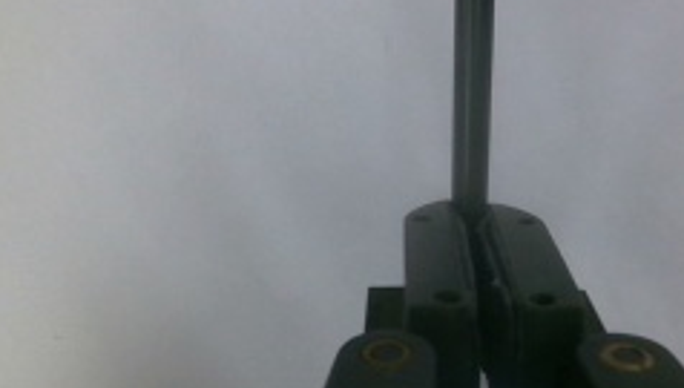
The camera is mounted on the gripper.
[request] Which object, the spot at <87, 306> or the spot at <495, 162>, has more distance to the camera?
A. the spot at <87, 306> B. the spot at <495, 162>
[reply] A.
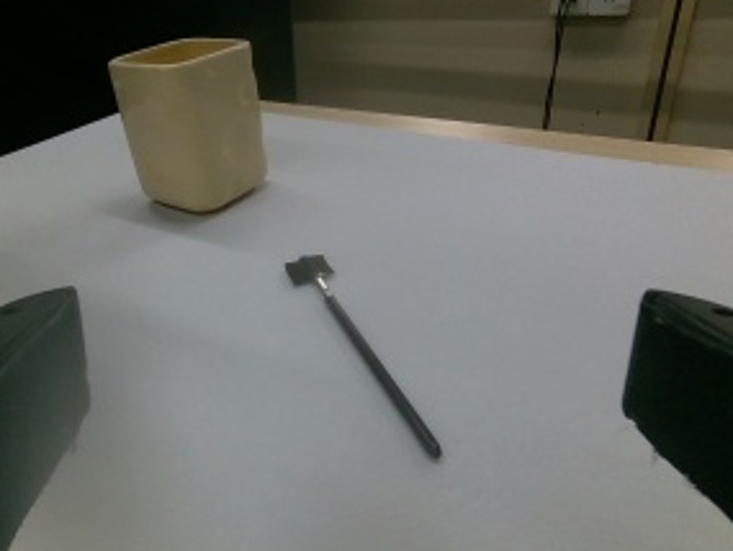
[request] Which object, the thin black brush at <371, 354> or the cup at <189, 122>, has more distance to the camera?
A. the thin black brush B. the cup
[reply] B.
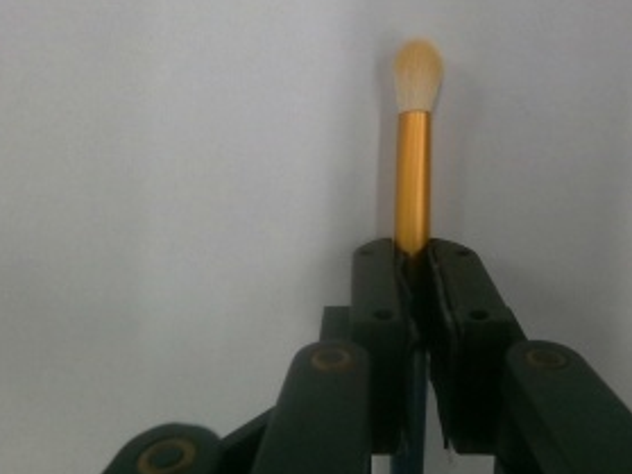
[request] Which object, the small makeup brush at <413, 148> or the spot at <60, 441>, has more distance to the camera?
A. the small makeup brush at <413, 148> B. the spot at <60, 441>
[reply] B.
